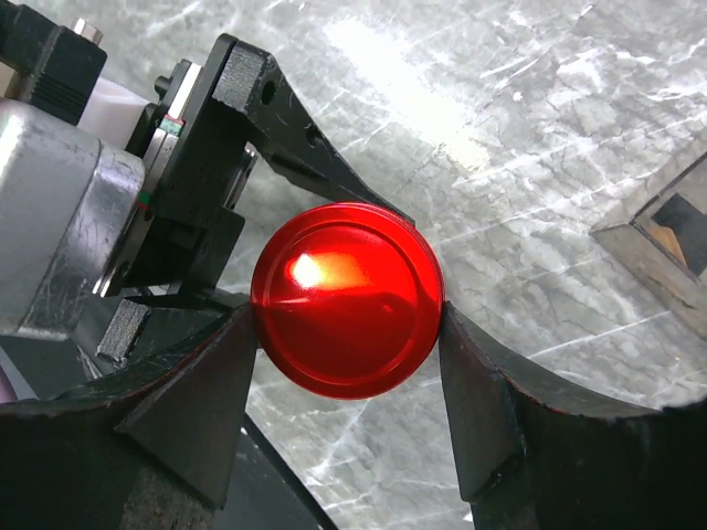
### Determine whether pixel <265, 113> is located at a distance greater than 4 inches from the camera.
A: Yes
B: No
A

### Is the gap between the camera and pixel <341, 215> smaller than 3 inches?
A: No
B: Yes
A

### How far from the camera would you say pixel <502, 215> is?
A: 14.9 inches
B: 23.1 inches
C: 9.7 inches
C

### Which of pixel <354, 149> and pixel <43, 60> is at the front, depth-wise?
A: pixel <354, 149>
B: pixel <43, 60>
B

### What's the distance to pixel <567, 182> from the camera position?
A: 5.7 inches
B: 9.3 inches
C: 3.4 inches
B

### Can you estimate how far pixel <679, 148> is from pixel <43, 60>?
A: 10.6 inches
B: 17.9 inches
A

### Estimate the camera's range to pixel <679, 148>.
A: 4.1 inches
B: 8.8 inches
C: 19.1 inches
B

